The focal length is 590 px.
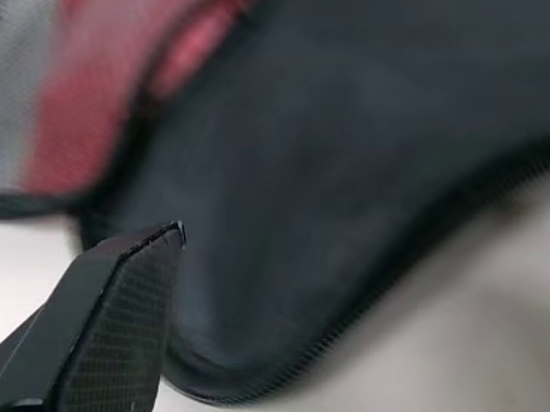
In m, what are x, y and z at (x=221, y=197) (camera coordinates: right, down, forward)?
(-0.017, -0.003, 0.199)

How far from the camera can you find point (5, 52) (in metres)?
0.28

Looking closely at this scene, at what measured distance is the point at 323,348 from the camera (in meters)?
0.16

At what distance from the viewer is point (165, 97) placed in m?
0.24

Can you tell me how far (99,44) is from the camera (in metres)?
0.27

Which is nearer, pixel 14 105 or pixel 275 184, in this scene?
pixel 275 184

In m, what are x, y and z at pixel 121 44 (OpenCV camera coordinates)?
(-0.067, -0.071, 0.262)

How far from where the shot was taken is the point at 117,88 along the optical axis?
0.25 metres

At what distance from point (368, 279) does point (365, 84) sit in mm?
77

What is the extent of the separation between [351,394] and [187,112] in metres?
0.13

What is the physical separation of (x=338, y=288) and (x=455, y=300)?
0.03 metres

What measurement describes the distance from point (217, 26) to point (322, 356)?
5.95 inches

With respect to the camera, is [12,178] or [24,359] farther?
[12,178]

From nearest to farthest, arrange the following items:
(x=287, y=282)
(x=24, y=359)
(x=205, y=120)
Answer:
(x=24, y=359)
(x=287, y=282)
(x=205, y=120)

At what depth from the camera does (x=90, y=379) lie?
0.222 feet

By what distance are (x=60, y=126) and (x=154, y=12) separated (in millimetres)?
64

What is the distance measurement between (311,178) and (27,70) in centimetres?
16.0

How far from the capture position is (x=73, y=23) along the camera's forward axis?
0.28 meters

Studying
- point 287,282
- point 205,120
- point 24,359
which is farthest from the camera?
point 205,120

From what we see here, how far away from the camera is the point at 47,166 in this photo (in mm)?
240

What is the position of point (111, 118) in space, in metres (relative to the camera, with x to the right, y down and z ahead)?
(-0.065, -0.035, 0.241)

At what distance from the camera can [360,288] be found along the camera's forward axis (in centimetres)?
16.0

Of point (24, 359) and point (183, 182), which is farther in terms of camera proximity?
point (183, 182)
